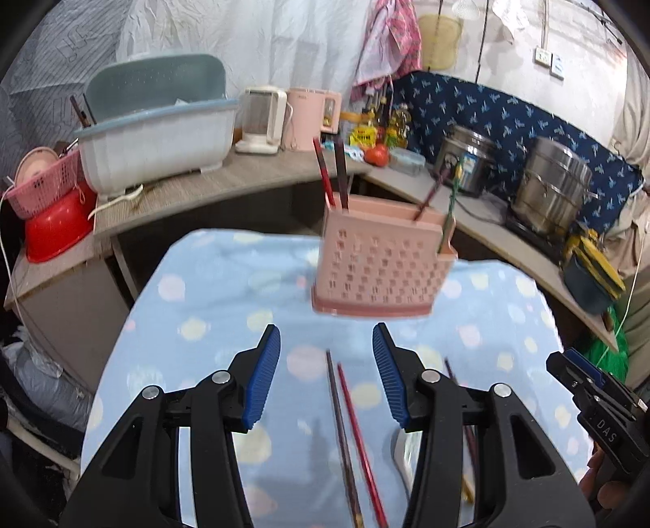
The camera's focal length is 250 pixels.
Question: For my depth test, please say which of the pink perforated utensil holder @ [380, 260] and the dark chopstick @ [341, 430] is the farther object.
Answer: The pink perforated utensil holder

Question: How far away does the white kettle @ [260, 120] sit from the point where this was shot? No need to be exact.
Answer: 71 cm

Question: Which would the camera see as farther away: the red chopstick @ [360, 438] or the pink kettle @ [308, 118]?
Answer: The pink kettle

